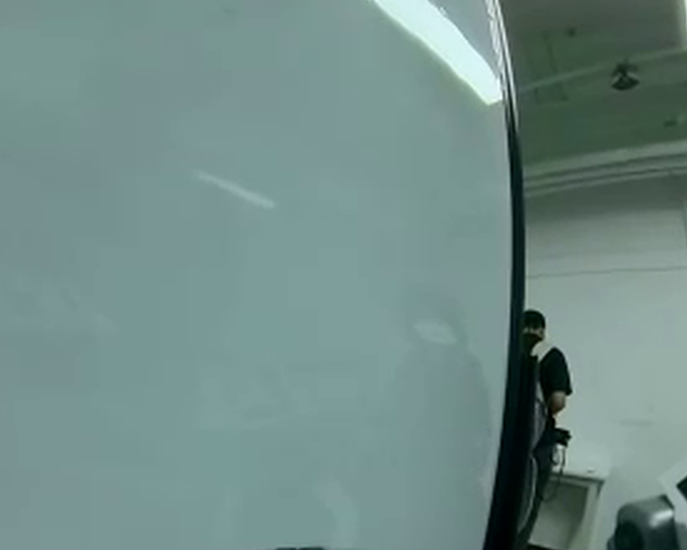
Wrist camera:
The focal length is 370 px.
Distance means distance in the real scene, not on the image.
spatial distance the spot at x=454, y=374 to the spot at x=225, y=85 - 20.0 cm.
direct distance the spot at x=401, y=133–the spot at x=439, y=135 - 4.4 cm.
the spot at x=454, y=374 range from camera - 23.0 cm.
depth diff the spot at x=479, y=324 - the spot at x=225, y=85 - 11.6 cm.
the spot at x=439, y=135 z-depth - 25.3 cm.
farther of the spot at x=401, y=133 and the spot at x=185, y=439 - The spot at x=401, y=133.
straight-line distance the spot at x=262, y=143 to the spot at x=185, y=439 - 11.8 cm.
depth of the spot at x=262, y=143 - 15.0 cm.
